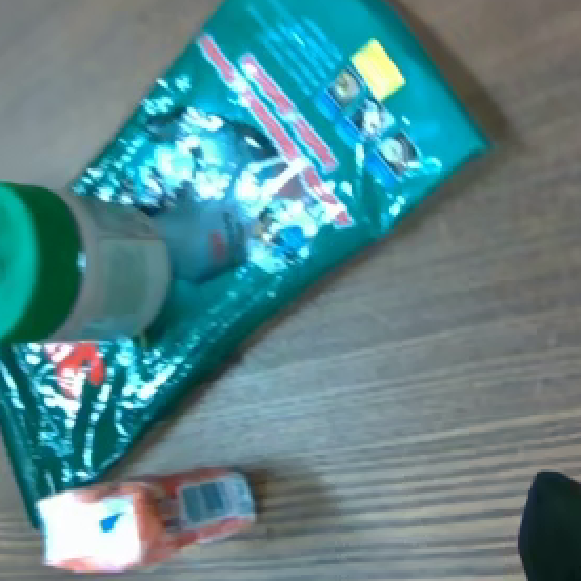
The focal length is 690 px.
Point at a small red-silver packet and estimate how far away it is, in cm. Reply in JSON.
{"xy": [123, 525], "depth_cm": 24.4}
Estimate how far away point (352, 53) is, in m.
0.265
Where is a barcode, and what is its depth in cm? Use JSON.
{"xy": [207, 495], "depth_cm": 27.0}
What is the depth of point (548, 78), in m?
0.238
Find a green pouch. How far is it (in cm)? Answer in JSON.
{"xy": [299, 129], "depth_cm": 27.6}
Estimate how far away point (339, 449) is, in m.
0.272
